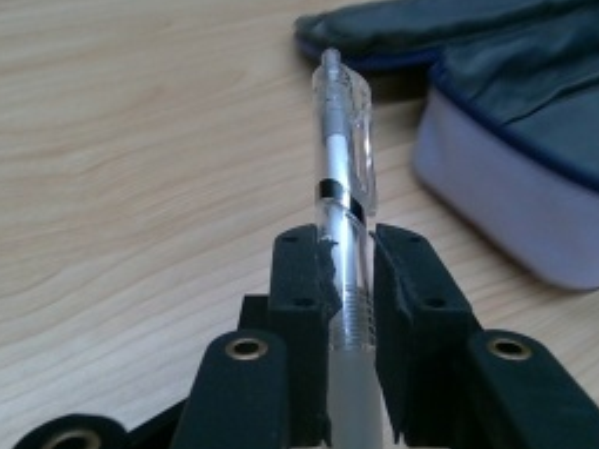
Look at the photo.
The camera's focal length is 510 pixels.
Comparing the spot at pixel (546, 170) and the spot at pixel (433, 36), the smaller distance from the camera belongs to the spot at pixel (546, 170).
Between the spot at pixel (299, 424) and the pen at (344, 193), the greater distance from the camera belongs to the pen at (344, 193).
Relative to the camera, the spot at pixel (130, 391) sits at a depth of 15 cm.
